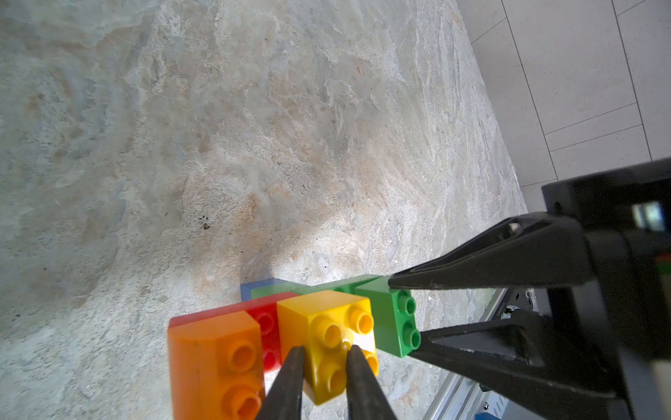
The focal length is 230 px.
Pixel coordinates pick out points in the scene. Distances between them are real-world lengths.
Between the spot at pixel x=421, y=143 and the spot at pixel x=462, y=224, what's the distance?

~6 inches

How much distance lies between the spot at pixel x=298, y=167 and the spot at pixel x=176, y=280, point to point?

~6 inches

Report the depth value at the spot at pixel x=58, y=43.

~6 inches

Quick one: depth of the spot at pixel x=254, y=77?

~9 inches

